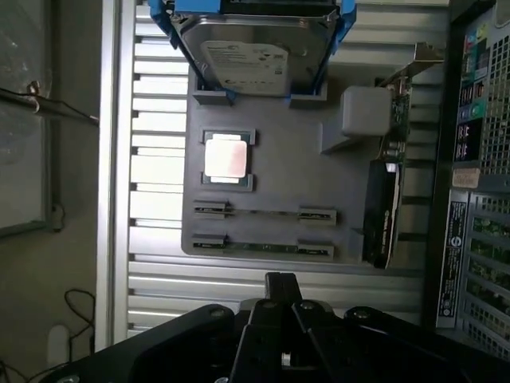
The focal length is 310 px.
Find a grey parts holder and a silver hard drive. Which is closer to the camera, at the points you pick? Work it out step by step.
Grey parts holder: pixel (275, 187), depth ~ 33.2 cm
Silver hard drive: pixel (255, 52), depth ~ 22.0 cm
Depths: 22.0 < 33.2
Answer: silver hard drive
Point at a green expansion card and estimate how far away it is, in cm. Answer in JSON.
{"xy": [387, 199], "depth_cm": 25.4}
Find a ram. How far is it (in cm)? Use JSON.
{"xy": [263, 246], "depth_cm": 33.8}
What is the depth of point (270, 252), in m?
0.339
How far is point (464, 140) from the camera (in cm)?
29.7
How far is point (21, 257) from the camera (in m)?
1.282
